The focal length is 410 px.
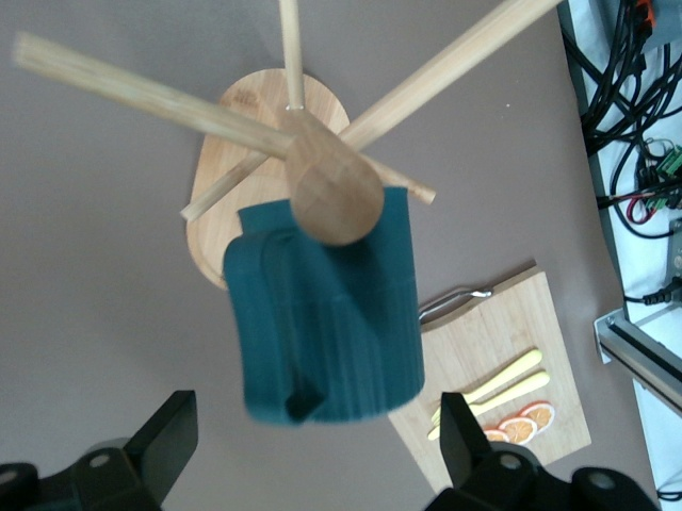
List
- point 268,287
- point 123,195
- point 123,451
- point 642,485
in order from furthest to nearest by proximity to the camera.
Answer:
1. point 642,485
2. point 123,195
3. point 268,287
4. point 123,451

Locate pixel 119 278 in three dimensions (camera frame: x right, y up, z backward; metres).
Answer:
(-0.218, -0.018, -0.399)

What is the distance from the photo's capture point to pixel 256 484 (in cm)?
54.0

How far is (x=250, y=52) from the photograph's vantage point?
1.125 feet

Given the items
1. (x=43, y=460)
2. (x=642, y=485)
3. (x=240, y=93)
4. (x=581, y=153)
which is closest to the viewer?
(x=240, y=93)

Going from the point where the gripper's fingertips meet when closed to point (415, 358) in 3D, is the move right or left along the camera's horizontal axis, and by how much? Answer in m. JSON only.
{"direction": "right", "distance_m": 0.039}

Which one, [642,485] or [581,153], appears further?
[642,485]

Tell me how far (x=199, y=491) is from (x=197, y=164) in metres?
0.419

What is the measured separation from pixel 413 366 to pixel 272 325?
6.0cm

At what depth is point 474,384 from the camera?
20.28 inches

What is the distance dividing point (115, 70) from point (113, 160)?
283 mm

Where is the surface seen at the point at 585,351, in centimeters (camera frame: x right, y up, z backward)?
(32.1, -12.2, -54.6)

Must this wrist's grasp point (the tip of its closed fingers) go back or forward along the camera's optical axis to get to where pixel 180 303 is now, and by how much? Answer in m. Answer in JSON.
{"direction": "forward", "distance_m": 0.256}

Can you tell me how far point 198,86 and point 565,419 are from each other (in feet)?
2.006

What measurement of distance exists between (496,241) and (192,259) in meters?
0.322

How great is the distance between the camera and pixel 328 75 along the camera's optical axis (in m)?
0.360

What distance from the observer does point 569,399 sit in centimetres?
55.7

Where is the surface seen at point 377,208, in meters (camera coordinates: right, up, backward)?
(0.009, 0.014, -0.110)

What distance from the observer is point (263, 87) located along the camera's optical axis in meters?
0.349

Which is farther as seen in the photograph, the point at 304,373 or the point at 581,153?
the point at 581,153

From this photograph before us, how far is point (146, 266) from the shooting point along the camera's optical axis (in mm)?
399

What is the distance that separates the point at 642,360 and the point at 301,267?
50.1cm

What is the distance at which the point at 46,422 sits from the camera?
0.448 metres

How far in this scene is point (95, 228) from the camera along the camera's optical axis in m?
0.376

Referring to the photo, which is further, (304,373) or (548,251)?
(548,251)

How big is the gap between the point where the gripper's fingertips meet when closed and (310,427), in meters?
0.386

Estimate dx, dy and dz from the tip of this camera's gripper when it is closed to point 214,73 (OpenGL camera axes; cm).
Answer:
(-9.8, 21.8, -18.0)
